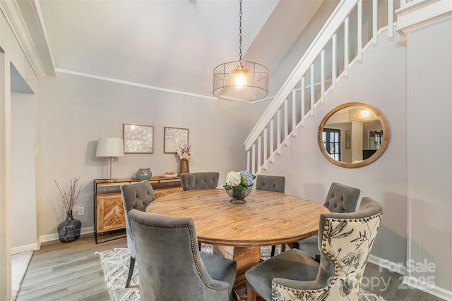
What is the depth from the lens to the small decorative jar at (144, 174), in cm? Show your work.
Edge pixels: (135, 174), (152, 174)
Actual size parallel to the image plane ≈ 27.3 cm
Apparent size = 152 - 135 = 17 px
Focal length ≈ 210 px
Distance = focal length × actual size / apparent size = 210 × 27.3 / 17 = 337.2 cm
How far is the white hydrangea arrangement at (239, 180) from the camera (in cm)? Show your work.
Edge pixels: (226, 179), (255, 178)
Actual size parallel to the image plane ≈ 27.7 cm
Apparent size = √((255 - 226)² + (179 - 178)²) = 29 px
Distance = focal length × actual size / apparent size = 210 × 27.7 / 29 = 200.6 cm
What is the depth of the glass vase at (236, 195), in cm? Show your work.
Edge pixels: (224, 189), (252, 188)
Actual size parallel to the image plane ≈ 26.0 cm
Apparent size = √((252 - 224)² + (189 - 188)²) = 28 px
Distance = focal length × actual size / apparent size = 210 × 26.0 / 28 = 195.0 cm
